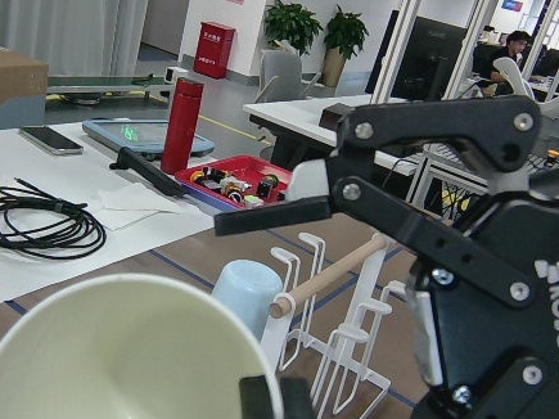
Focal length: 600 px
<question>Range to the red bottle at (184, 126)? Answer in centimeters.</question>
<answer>135.3</answer>
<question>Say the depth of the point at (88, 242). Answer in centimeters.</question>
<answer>99.3</answer>
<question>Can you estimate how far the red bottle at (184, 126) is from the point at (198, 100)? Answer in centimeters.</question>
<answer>6.7</answer>
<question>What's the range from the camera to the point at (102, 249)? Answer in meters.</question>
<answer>0.987</answer>
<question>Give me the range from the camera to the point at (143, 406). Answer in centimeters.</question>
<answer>20.5</answer>
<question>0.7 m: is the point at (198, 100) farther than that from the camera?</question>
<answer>yep</answer>
